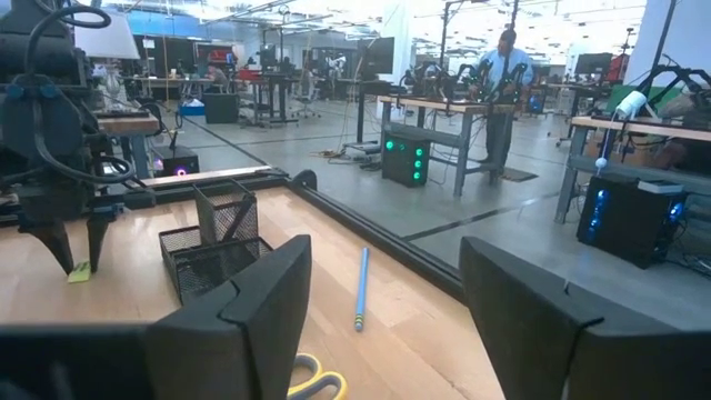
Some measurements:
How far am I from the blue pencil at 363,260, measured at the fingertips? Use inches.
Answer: 15.8 inches
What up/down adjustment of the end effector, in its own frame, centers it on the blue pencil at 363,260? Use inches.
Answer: down by 7.9 inches
